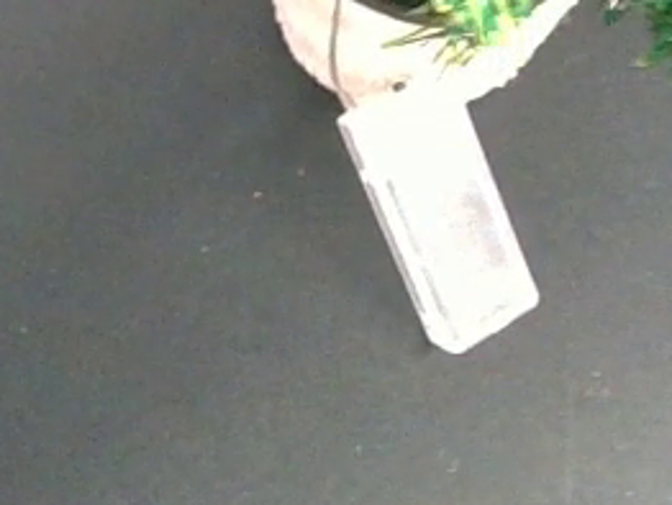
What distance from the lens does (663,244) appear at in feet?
1.090

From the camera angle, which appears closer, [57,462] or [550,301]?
[57,462]

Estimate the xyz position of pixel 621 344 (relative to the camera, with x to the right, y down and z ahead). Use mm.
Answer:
(88, 28, 319)

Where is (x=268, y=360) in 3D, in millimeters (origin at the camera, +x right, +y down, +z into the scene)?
(-20, 31, 305)

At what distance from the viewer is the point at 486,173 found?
29.5cm

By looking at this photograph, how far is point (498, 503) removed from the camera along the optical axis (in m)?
0.299

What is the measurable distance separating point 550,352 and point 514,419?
0.024 meters

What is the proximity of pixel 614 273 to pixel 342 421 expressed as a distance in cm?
10.0

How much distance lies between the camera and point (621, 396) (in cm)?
31.4

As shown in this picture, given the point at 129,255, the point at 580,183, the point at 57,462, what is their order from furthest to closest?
the point at 580,183 > the point at 129,255 > the point at 57,462

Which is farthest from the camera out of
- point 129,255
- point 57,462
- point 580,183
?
point 580,183

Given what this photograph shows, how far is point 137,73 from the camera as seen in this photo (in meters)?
0.331

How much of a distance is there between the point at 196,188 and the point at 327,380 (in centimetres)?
7.2

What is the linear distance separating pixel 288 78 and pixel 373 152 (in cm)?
6.4

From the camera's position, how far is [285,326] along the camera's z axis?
0.308m

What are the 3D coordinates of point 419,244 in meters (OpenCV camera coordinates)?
(0.024, -0.003, 0.292)

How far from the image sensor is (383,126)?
28.8 cm

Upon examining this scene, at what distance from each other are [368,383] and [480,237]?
0.054m

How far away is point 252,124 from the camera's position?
0.330 metres

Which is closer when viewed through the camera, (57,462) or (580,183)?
(57,462)

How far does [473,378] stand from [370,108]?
8.7cm

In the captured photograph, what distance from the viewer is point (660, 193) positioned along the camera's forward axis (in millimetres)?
338
